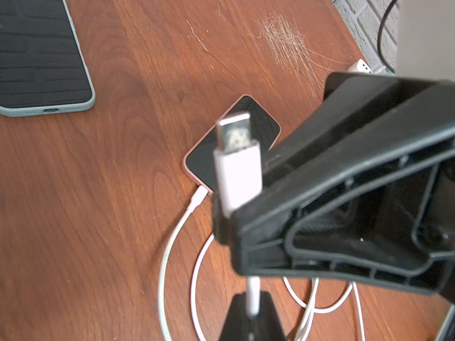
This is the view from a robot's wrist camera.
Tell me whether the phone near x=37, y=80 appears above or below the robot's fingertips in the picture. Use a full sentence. In the picture, the phone near x=37, y=80 is above the robot's fingertips.
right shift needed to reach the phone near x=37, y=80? No
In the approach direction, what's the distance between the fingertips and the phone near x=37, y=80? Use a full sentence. Along the gripper's pointing direction, the phone near x=37, y=80 lies ahead of the fingertips by 6.3 in.
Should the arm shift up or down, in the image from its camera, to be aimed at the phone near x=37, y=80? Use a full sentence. In my own camera frame, to point at the phone near x=37, y=80 I have to go up.
